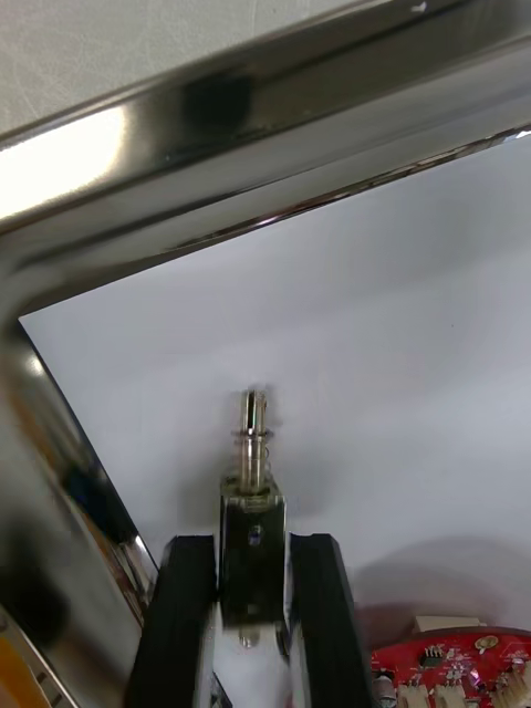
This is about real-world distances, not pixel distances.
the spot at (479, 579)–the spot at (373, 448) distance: 5.8 cm
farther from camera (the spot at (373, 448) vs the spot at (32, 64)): The spot at (373, 448)
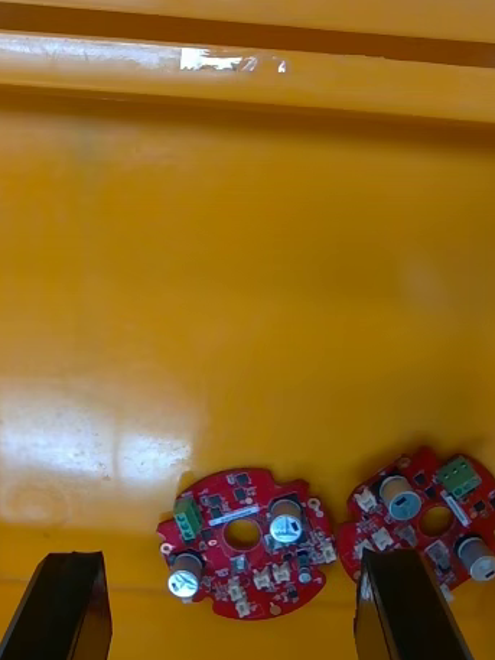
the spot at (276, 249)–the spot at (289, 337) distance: 4.3 cm
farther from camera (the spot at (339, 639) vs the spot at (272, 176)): The spot at (339, 639)
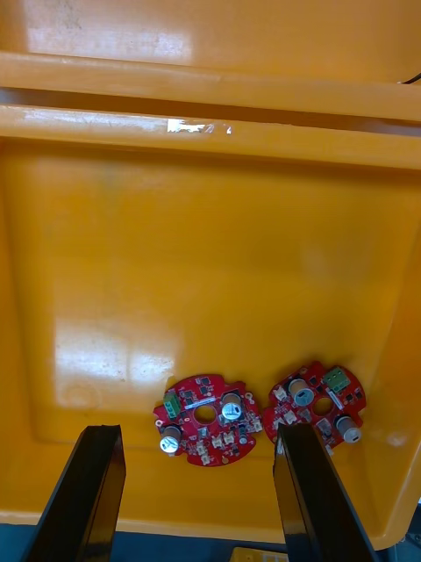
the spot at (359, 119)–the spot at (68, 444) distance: 35.1 cm
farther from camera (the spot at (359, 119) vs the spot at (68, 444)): The spot at (68, 444)
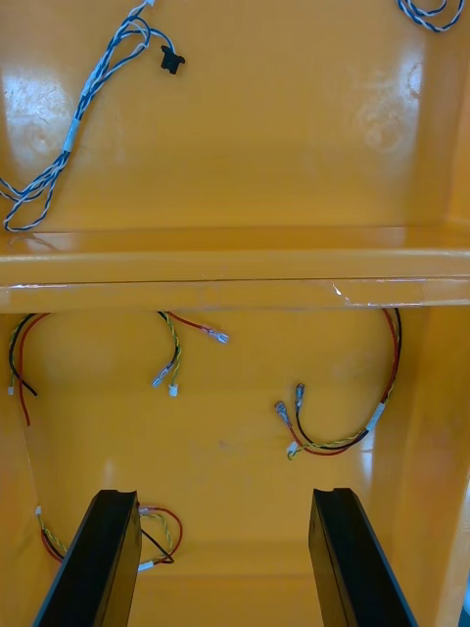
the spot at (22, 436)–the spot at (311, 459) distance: 22.4 cm
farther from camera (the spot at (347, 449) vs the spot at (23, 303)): The spot at (347, 449)
